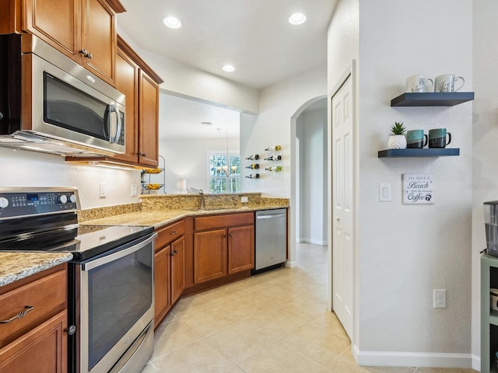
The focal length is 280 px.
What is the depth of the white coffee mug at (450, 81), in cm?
162.4
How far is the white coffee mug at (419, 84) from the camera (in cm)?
164.6
